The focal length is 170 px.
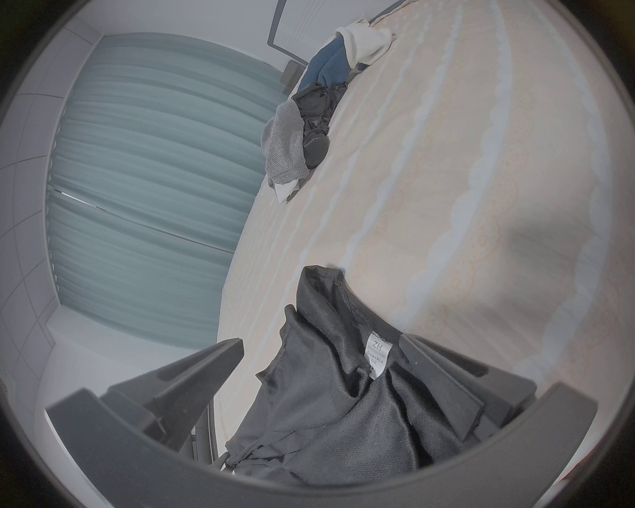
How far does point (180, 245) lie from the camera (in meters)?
1.336

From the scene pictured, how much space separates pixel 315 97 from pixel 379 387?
489mm

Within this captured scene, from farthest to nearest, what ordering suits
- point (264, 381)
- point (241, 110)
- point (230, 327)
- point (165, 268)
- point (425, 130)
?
point (165, 268), point (241, 110), point (230, 327), point (264, 381), point (425, 130)

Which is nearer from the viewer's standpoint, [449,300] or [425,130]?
[449,300]

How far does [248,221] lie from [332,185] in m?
0.917

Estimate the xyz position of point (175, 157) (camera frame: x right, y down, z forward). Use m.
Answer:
(-1.154, -0.781, 1.020)

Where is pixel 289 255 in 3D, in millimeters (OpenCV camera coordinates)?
(-46, 1, 282)

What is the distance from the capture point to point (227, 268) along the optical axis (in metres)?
1.593

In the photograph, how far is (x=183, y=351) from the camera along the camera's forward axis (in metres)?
1.755

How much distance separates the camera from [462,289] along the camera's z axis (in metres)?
0.073

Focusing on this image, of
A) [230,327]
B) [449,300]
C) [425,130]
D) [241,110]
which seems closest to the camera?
[449,300]

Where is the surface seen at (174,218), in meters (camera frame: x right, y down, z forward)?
(-1.263, -0.316, 1.221)

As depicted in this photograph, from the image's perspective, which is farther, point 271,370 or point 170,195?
point 170,195

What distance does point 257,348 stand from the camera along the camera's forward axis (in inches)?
11.57

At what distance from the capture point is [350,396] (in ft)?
0.292

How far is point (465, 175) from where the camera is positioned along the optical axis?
82 millimetres

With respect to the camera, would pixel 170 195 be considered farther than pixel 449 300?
Yes

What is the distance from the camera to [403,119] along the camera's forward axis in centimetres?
13.9

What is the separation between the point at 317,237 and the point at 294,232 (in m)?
0.083

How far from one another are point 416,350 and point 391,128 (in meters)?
0.206

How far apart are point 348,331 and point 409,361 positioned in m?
0.054

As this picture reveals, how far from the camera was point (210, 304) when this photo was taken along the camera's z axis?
1683 millimetres

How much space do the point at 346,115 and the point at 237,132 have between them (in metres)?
1.343
